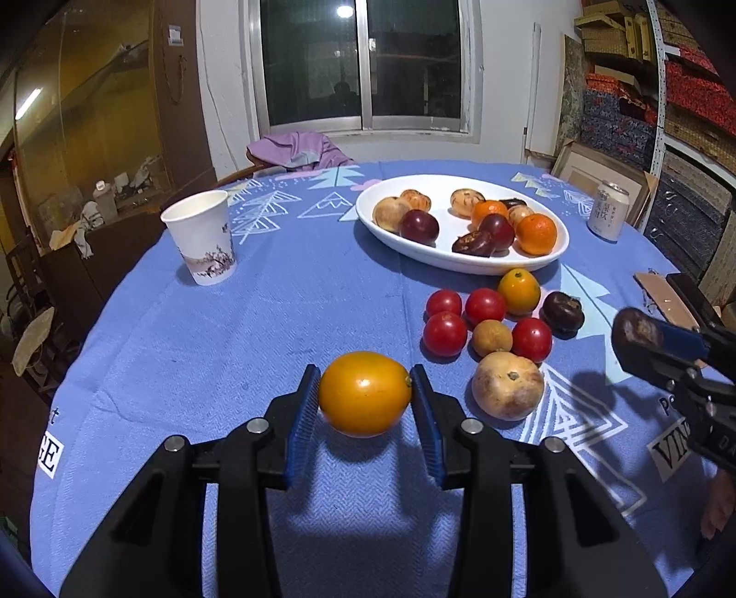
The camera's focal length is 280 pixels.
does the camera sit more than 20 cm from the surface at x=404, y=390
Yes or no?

No.

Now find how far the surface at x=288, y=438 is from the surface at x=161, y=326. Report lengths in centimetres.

21.6 cm.

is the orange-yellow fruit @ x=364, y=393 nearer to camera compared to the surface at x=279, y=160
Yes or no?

Yes.

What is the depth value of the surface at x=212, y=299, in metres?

0.243 m.

